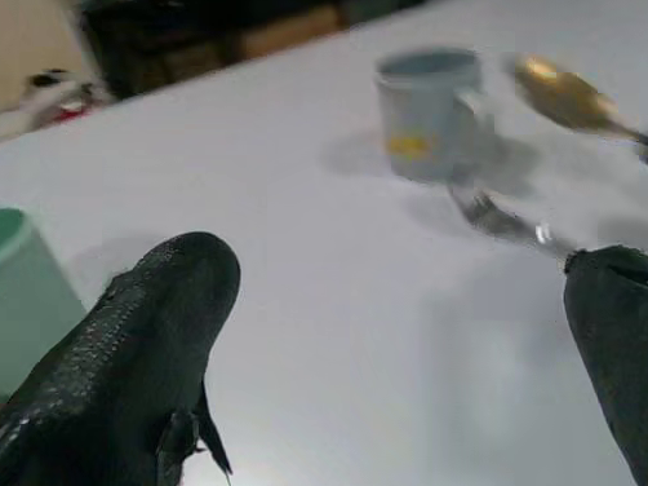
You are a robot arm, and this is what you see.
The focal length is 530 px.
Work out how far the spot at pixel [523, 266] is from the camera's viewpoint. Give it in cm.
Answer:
29.8 cm, roughly.
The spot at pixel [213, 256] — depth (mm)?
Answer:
Maybe 96 mm.
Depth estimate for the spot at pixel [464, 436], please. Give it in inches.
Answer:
Around 8.9 in.
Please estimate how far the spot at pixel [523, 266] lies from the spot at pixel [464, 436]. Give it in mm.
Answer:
It's about 114 mm.
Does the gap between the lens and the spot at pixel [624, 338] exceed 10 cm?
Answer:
no
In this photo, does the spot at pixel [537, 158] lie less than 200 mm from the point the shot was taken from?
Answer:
no
